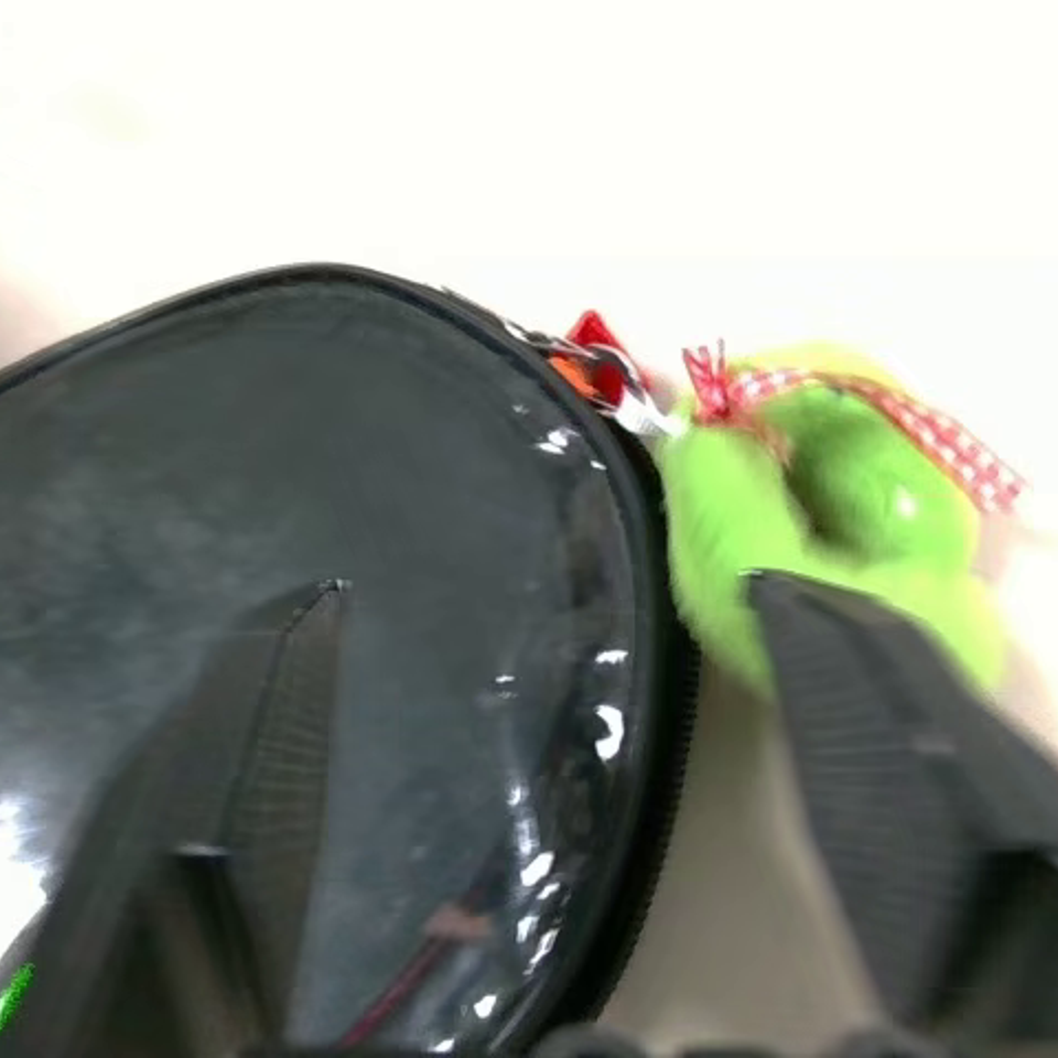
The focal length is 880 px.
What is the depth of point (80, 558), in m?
0.17
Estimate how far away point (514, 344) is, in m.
0.17
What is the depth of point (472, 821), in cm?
12.5
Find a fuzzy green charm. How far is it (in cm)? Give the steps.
Location: (862, 516)
Opposite edges: (671, 566), (977, 528)
Size in the image = √((977 − 671)² + (566 − 528)²) = 308 px
Real size ≈ 4.7 cm
Depth = focal length × real size ÷ size in the image = 880 × 4.7 ÷ 308 = 13.4 cm
